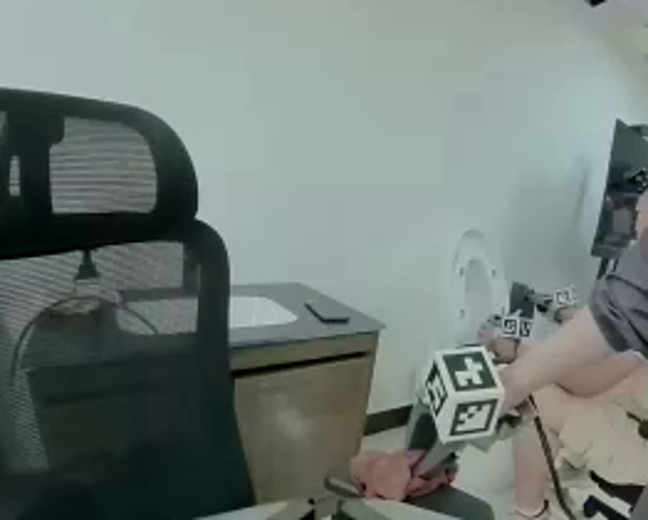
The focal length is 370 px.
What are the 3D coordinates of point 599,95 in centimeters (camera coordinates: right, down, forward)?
(191.8, -122.8, 224.1)

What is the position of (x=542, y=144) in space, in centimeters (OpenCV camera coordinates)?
(124.2, -69.2, 196.6)

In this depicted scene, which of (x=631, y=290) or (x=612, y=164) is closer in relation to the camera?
(x=631, y=290)

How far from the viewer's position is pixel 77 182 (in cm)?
39.3

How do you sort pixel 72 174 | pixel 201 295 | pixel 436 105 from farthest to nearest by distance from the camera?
pixel 436 105 > pixel 201 295 > pixel 72 174

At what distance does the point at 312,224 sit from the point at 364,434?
105.1 cm

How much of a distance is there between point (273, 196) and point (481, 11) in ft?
4.551

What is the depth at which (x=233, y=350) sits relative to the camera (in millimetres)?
733

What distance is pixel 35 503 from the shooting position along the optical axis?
289 millimetres

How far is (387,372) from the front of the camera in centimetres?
166.6

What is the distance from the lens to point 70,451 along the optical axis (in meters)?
0.340

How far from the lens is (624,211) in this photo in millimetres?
1864

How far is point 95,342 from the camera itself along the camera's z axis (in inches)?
15.70

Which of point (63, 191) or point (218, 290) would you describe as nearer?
point (63, 191)

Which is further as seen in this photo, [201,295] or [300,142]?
[300,142]

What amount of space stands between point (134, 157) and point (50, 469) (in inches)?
14.87

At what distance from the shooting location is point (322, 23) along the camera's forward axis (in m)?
1.256

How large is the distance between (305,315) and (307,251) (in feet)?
1.446

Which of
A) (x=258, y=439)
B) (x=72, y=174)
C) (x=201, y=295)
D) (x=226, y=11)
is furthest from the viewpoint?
(x=226, y=11)

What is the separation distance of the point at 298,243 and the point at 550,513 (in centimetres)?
134.4

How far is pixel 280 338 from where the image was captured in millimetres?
802

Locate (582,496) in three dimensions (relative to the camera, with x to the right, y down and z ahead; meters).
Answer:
(1.121, 0.973, 1.201)

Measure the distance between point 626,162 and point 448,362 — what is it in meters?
2.194
